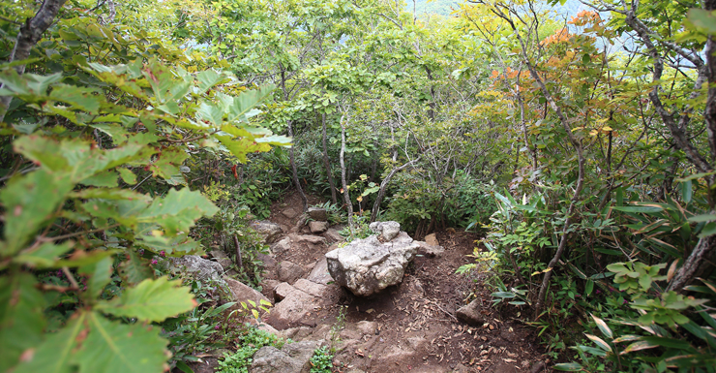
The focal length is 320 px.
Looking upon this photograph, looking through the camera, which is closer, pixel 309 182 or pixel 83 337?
pixel 83 337

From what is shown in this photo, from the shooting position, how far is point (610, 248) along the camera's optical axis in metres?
2.28

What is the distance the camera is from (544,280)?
232 centimetres

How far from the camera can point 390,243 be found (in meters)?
4.03

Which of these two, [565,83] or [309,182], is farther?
[309,182]

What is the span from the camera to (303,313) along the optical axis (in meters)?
3.54

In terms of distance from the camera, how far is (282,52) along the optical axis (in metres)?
5.55

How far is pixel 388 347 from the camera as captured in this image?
9.39ft

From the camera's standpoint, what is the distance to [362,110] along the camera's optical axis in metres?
5.09

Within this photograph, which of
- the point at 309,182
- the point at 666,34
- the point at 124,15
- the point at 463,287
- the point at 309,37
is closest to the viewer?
the point at 666,34

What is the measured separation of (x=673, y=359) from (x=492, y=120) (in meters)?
3.44

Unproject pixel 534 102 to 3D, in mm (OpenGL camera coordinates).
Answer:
(1634, 779, -2932)

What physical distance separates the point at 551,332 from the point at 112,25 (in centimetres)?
342

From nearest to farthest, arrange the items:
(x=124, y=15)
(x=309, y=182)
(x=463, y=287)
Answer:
(x=463, y=287), (x=124, y=15), (x=309, y=182)

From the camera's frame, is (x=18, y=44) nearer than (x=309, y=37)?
Yes

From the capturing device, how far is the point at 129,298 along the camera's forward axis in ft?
2.25

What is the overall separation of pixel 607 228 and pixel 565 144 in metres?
0.69

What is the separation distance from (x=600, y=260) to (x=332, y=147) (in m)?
5.85

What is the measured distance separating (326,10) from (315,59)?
160 cm

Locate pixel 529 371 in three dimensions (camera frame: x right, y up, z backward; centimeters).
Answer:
(125, -135, -231)

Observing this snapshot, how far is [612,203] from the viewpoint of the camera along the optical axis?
222 cm

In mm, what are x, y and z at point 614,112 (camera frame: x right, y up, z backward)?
(1721, 493, -2123)

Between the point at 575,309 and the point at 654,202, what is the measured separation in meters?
0.93
